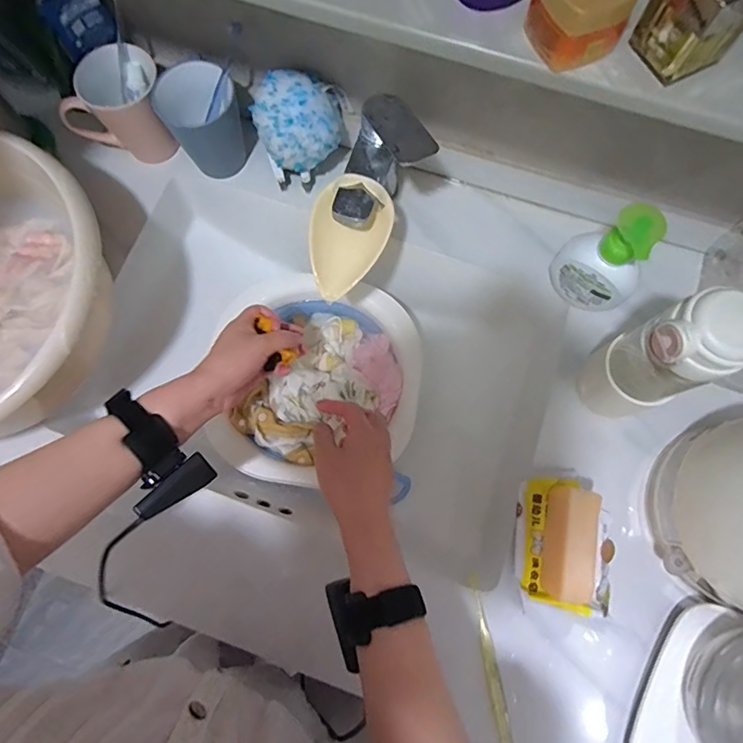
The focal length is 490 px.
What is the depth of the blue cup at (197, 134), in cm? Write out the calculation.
Endpoints: (165, 70), (241, 169)
True span: about 15.1 cm
Span in pixels = sqrt((241 - 165)^2 + (169 - 70)^2) = 125 px
Depth = focal length * true span / span in pixels = 490 * 15.1 / 125 = 59.2 cm
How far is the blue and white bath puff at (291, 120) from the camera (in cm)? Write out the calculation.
Endpoints: (285, 69), (285, 184)
True span: about 13.0 cm
Span in pixels = 184 - 69 = 115 px
Depth = focal length * true span / span in pixels = 490 * 13.0 / 115 = 55.4 cm
